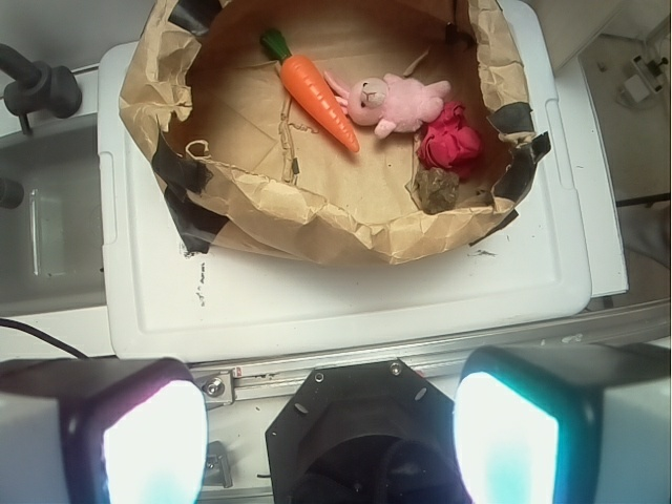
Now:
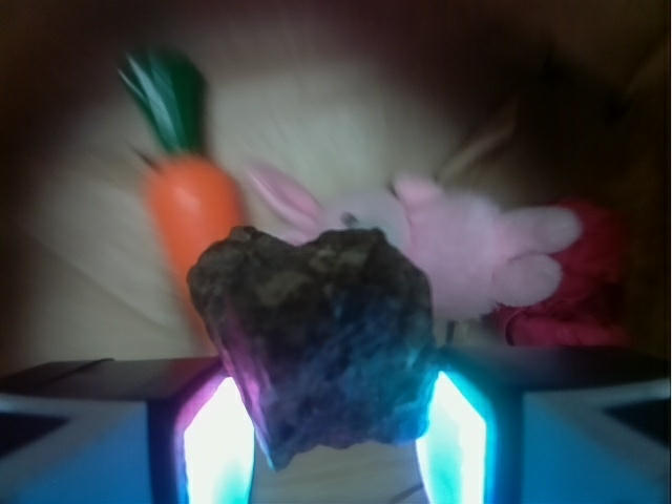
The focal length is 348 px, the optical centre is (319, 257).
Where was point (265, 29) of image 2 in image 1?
[333, 25]
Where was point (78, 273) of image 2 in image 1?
[246, 110]
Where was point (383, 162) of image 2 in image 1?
[377, 73]
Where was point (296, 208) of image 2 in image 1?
[342, 86]
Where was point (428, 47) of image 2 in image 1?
[395, 33]
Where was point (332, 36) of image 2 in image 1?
[358, 28]
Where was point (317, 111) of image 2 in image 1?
[351, 54]
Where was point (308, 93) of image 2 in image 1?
[348, 47]
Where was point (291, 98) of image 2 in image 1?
[341, 49]
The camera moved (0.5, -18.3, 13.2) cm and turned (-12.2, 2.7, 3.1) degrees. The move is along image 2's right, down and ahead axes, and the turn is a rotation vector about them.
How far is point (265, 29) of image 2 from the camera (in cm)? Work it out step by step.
In image 1: (333, 25)
Lens distortion: too large to triangulate
Depth by eye ≈ 10.8 cm
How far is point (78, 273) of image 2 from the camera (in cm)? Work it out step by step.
In image 1: (246, 110)
Lens distortion: too large to triangulate
Depth by eye ≈ 12.1 cm
